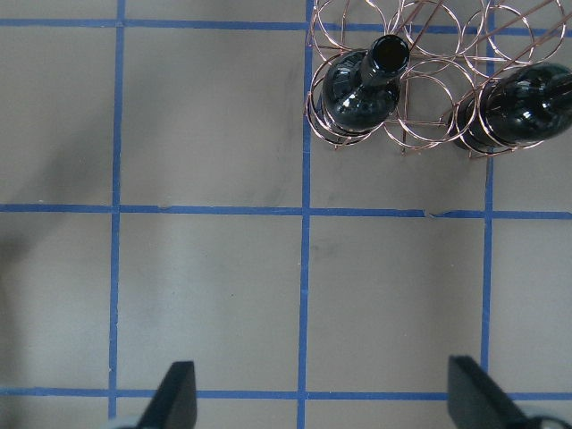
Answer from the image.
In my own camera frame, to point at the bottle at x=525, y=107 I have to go up.
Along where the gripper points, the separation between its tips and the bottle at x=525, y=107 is 22 cm.
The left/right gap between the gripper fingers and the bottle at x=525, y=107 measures 20 cm to the right.
